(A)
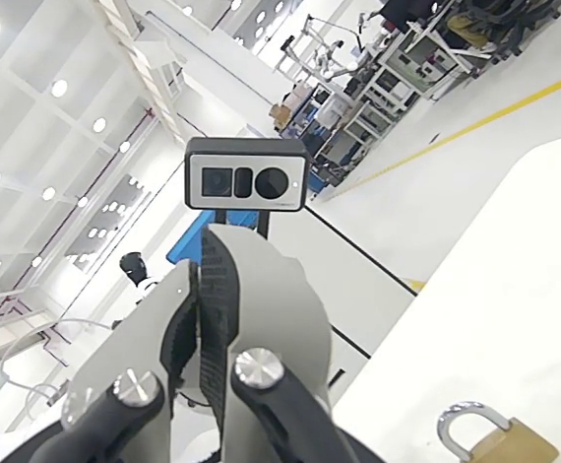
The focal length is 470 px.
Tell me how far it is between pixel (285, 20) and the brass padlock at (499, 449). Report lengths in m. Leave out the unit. 6.52
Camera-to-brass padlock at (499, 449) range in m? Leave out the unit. 0.30
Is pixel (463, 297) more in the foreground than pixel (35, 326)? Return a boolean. true
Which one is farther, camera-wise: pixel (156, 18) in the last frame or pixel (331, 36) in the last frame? pixel (331, 36) in the last frame
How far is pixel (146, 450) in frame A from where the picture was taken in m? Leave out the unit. 0.08
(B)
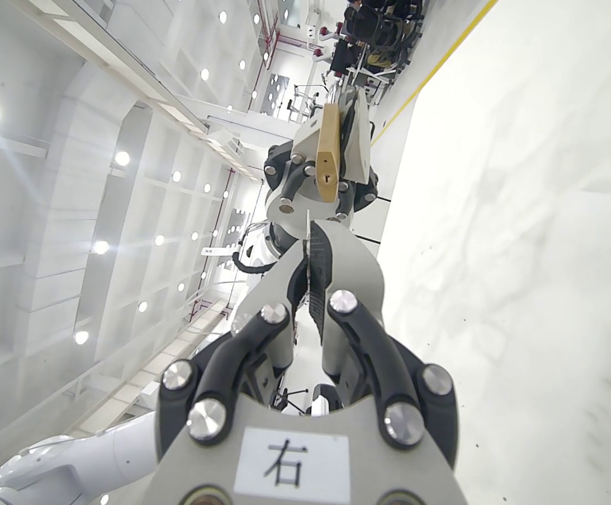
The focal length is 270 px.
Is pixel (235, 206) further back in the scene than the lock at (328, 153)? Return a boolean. true
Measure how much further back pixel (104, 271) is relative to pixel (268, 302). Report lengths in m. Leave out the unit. 3.59
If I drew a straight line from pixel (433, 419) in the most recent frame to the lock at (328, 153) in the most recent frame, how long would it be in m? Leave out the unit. 0.11
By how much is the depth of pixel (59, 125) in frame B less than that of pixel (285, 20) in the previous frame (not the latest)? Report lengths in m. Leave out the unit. 3.63
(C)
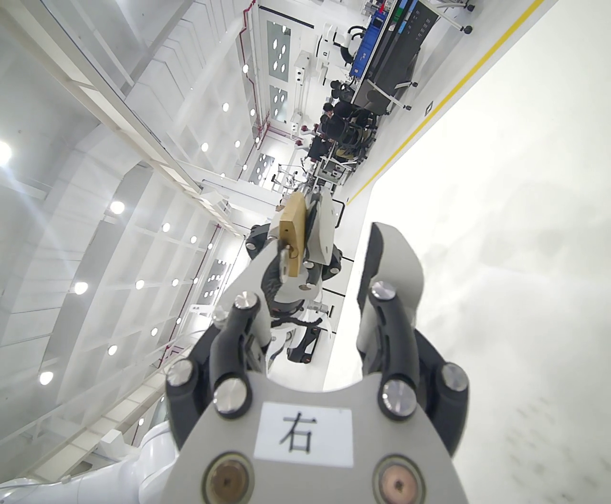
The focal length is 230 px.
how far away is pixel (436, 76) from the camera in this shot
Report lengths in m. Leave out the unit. 2.28
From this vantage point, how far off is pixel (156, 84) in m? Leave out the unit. 3.01
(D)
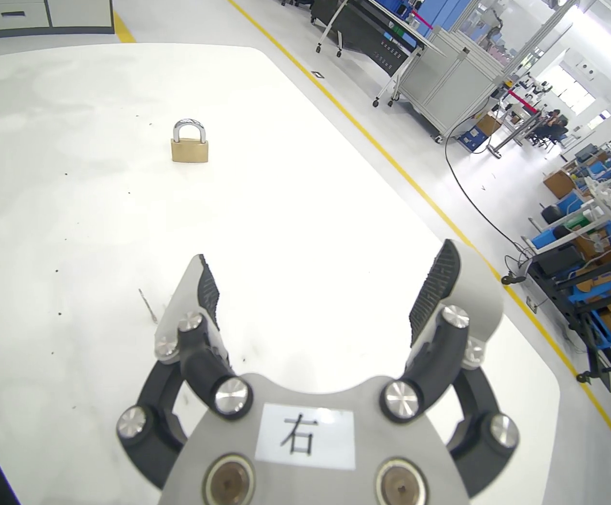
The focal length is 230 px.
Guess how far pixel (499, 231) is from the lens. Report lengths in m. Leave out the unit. 2.25
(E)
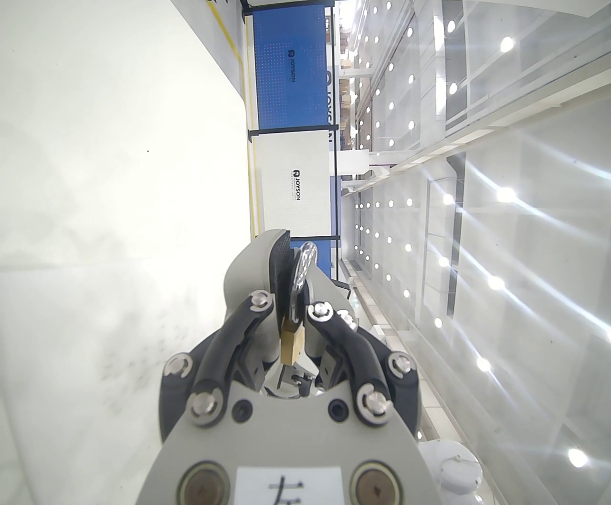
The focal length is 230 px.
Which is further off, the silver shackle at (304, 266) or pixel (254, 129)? pixel (254, 129)
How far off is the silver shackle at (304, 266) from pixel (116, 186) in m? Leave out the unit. 0.21
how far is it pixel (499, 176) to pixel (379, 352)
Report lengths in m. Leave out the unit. 4.59
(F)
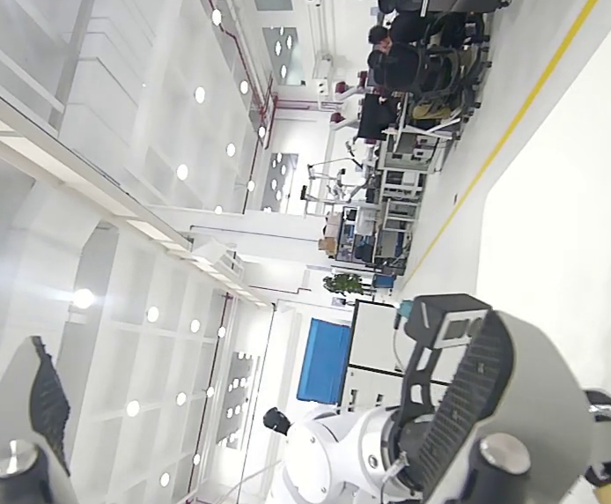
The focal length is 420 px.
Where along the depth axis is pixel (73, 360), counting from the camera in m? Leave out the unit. 3.88
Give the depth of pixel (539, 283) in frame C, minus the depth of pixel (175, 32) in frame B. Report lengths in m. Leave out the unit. -3.14
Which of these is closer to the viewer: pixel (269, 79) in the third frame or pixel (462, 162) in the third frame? pixel (462, 162) in the third frame
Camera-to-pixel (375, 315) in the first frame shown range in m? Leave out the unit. 2.30
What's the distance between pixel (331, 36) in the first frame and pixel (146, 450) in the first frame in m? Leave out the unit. 6.53
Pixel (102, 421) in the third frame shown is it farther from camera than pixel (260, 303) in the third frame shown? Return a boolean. true
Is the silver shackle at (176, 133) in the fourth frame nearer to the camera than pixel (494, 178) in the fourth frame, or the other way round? silver shackle at (176, 133) in the fourth frame
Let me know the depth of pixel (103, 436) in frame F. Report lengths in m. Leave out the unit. 4.17
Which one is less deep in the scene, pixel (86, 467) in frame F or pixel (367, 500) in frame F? pixel (367, 500) in frame F
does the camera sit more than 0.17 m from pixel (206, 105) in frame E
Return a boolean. true
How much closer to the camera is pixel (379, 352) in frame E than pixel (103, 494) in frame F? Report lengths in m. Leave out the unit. 4.06
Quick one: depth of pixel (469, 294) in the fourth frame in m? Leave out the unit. 0.07
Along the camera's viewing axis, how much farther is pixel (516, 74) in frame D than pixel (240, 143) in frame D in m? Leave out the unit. 2.05
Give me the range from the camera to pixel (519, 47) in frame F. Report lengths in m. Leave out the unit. 3.36
